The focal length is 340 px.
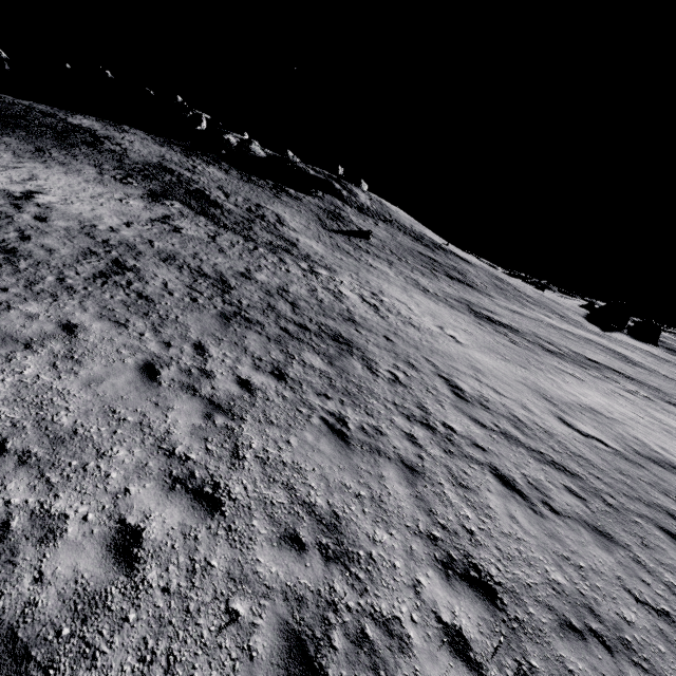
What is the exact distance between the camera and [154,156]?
36.8 metres

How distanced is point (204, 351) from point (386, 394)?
16.6 feet

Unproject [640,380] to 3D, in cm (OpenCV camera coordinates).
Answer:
(2413, 341, 2695)

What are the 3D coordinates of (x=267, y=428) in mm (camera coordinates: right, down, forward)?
(-1369, 1760, 6586)

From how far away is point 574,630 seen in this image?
4754 mm

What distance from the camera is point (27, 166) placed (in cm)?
2066

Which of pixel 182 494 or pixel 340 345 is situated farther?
pixel 340 345

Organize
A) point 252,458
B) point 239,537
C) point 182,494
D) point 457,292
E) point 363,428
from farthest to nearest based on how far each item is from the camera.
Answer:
point 457,292, point 363,428, point 252,458, point 182,494, point 239,537

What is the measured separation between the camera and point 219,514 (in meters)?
4.58

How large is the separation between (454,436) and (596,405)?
1184 cm

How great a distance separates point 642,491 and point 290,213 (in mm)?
36555

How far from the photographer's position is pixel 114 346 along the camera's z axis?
7457mm

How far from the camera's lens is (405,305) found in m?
22.1

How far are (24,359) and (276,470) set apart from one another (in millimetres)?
5029

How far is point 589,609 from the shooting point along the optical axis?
5137 millimetres

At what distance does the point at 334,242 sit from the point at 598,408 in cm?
2611

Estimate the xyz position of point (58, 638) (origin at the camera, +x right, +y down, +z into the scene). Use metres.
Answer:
(-2.47, 2.66, 2.99)

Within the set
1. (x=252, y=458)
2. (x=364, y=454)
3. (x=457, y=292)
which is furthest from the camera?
(x=457, y=292)

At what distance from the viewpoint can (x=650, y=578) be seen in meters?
6.23

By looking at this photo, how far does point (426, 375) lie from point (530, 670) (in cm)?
848

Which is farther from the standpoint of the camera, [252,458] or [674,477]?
[674,477]

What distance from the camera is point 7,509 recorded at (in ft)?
12.5

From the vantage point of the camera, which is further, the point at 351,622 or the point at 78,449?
the point at 78,449
